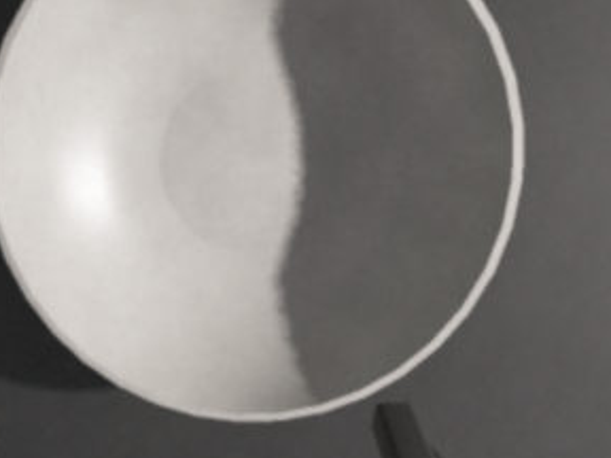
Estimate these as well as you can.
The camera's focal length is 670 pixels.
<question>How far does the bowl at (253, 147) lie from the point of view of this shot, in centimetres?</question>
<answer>28.3 centimetres</answer>
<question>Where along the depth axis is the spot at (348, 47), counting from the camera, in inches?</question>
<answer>10.6 inches</answer>
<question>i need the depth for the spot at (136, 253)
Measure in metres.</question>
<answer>0.283 metres</answer>
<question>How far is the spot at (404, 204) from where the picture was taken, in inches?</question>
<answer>10.9 inches</answer>
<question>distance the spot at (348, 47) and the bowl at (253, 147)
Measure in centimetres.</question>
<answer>5.3 centimetres</answer>
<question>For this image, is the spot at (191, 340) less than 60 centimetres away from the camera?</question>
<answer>yes</answer>
